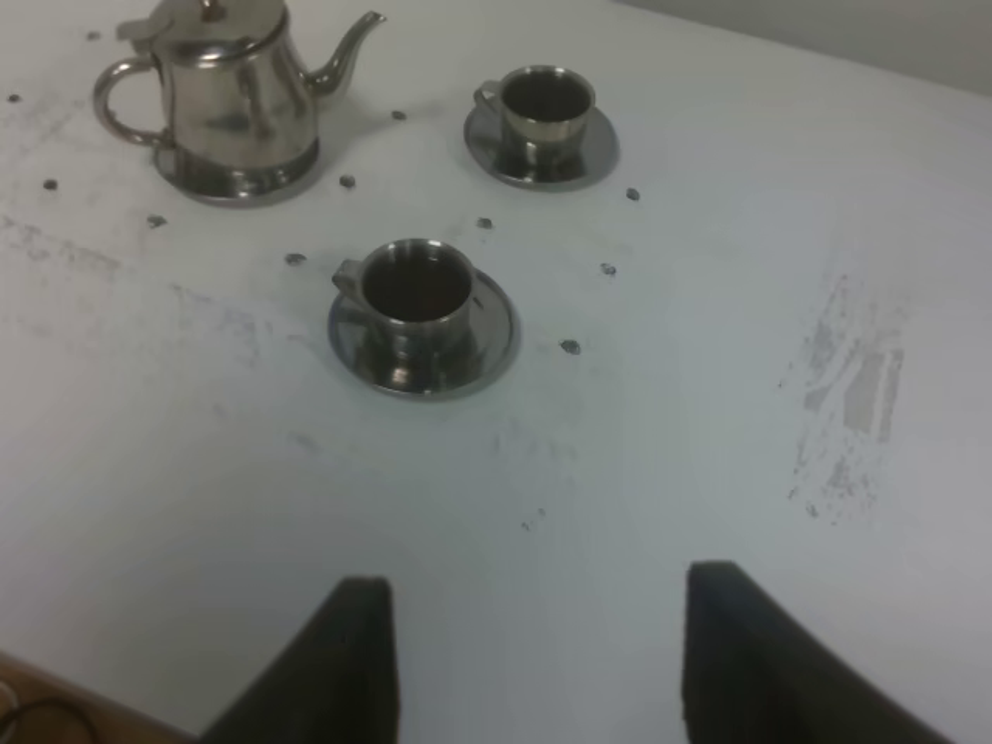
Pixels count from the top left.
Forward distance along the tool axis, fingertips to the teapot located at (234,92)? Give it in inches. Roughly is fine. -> That'd be 16 inches.
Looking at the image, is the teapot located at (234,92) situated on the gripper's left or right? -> Confirmed: left.
